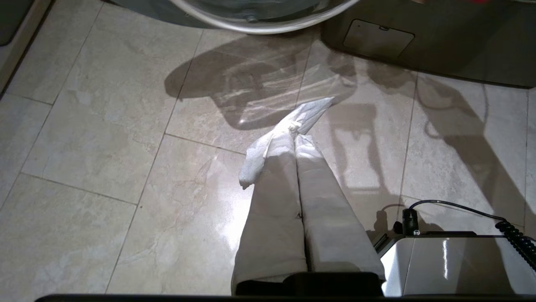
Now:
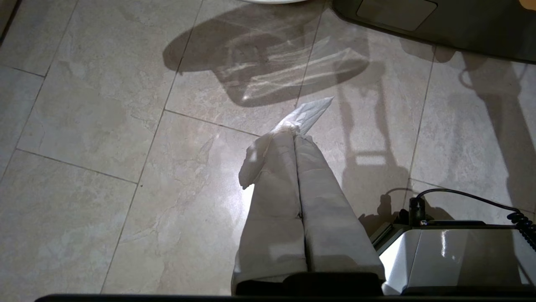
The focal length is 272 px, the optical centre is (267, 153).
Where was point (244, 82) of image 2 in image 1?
[240, 106]
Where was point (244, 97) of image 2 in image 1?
[241, 121]
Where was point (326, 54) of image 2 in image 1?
[316, 80]
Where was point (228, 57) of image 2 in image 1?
[225, 84]
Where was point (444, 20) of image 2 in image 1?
[422, 48]
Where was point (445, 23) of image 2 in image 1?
[424, 51]
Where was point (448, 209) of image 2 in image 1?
[441, 224]
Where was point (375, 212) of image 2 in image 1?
[372, 228]
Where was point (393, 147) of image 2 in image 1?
[383, 165]
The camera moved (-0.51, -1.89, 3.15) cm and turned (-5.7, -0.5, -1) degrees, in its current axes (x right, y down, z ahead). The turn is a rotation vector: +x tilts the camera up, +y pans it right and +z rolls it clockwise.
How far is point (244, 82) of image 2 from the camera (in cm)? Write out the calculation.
Match in image 1: (240, 106)
Lens distortion: small
With the camera's turn undone = (240, 106) rotated by (5.7, 0.5, 1) degrees = (243, 77)
Parallax in y = 77 - 82 = -5 px, too small to triangulate
Depth ~ 74.7 cm
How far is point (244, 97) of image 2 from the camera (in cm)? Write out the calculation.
Match in image 1: (241, 121)
Lens distortion: small
With the camera's turn undone = (241, 121) rotated by (5.7, 0.5, 1) degrees = (244, 93)
Parallax in y = 93 - 97 = -4 px, too small to triangulate
Depth ~ 74.1 cm
